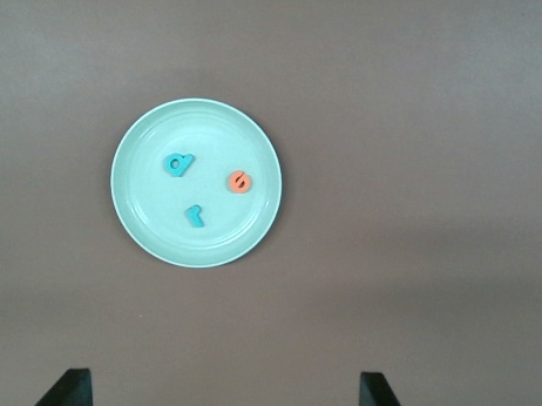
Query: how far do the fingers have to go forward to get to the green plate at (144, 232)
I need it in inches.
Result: The fingertips would draw level with the green plate after a forward move of 15.2 in.
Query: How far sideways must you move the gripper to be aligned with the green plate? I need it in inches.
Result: I need to move sideways to line up with the green plate, and the move is 4.9 in left.
